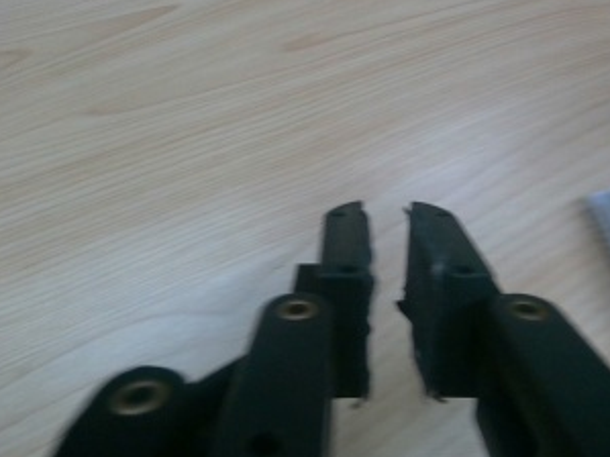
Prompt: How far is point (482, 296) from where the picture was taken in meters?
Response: 0.076

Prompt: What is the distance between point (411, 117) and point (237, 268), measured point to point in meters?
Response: 0.097

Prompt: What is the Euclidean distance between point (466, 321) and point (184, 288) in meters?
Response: 0.108

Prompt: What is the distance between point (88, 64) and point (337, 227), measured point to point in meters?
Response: 0.174

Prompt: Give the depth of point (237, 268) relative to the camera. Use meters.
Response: 0.161

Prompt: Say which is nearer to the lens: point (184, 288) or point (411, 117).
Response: point (184, 288)

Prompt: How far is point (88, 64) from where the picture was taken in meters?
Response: 0.213

